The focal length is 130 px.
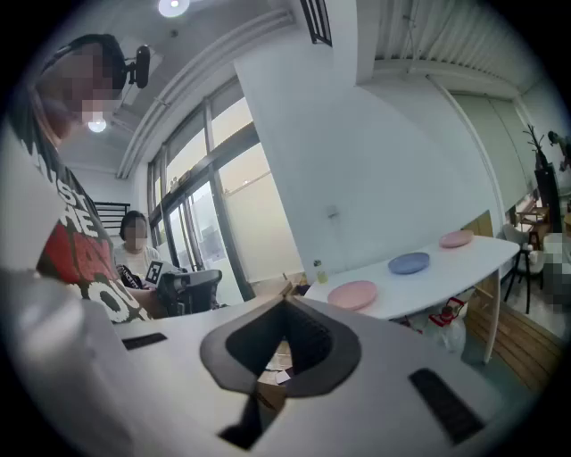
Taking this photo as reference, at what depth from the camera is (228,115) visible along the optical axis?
171.8 centimetres

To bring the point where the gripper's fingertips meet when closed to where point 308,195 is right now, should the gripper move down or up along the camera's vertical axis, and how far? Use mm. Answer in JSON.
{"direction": "up", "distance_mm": 312}

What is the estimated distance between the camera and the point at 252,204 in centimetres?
153.0

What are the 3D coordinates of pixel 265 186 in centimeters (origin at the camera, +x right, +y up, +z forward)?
(-23.4, 46.0, 147.1)

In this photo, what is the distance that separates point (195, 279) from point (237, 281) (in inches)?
58.77

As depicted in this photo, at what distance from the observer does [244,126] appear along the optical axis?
1508 millimetres

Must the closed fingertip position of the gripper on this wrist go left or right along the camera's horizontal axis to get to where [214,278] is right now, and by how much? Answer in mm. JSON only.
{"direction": "left", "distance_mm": 149}

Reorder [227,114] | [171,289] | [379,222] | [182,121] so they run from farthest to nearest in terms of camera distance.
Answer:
[182,121] → [227,114] → [379,222] → [171,289]

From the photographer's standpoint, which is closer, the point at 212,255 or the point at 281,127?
the point at 281,127

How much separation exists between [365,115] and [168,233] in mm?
3424

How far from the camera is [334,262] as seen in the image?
101.6cm

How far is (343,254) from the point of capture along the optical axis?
0.99 meters

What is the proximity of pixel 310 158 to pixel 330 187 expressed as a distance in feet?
1.02

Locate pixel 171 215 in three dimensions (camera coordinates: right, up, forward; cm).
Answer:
(-219.7, 23.6, 212.6)

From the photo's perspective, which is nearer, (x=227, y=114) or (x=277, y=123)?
(x=277, y=123)

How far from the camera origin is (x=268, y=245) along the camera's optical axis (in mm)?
1471

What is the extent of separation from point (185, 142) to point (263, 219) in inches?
96.75

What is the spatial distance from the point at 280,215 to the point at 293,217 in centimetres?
33.0

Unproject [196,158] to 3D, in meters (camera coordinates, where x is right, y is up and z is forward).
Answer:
(-1.515, 1.176, 1.889)

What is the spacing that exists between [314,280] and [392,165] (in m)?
1.13

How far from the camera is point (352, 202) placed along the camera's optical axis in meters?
0.96

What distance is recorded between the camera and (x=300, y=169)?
1.08 meters

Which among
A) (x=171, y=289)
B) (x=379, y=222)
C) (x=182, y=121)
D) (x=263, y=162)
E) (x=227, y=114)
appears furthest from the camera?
(x=182, y=121)

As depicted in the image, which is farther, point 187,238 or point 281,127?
point 187,238

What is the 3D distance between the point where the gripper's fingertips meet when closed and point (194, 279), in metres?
0.25

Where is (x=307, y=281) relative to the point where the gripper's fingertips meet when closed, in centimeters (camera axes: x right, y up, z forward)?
(18.4, -39.8, 97.0)

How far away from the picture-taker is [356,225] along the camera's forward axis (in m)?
0.96
